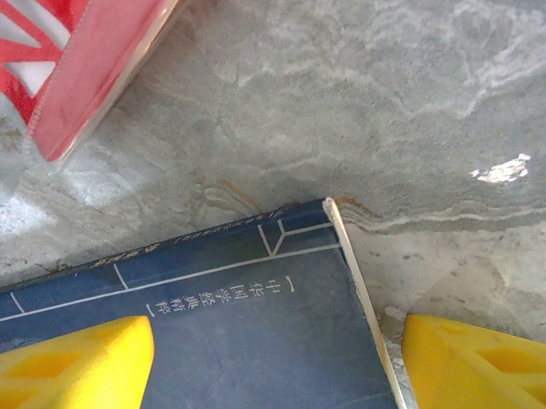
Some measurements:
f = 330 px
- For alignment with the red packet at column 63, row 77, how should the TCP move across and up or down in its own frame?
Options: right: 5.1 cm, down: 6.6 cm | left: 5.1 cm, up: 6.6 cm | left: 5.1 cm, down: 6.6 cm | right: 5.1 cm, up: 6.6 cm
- left: 5.1 cm, up: 6.6 cm
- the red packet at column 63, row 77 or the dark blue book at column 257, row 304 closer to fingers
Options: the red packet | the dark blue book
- the dark blue book
